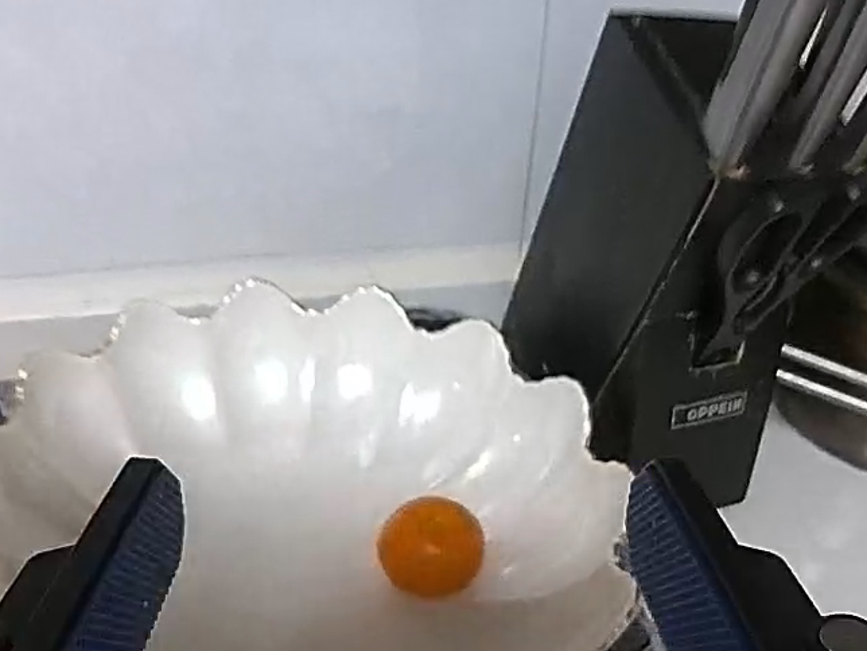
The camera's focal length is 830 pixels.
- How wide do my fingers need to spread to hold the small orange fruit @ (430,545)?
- 46 millimetres.
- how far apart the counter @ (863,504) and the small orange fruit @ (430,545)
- 255 millimetres.
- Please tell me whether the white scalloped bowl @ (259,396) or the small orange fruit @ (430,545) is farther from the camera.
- The white scalloped bowl.
